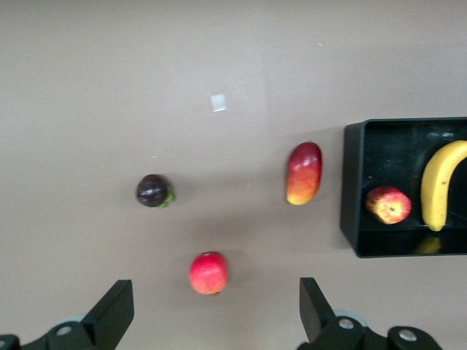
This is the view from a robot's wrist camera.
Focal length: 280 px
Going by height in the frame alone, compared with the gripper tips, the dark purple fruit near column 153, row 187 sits higher.
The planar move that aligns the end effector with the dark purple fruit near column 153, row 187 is 13.9cm left and 1.4cm up.
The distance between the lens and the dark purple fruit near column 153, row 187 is 51.1cm.
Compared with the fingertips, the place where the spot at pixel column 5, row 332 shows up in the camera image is lower.
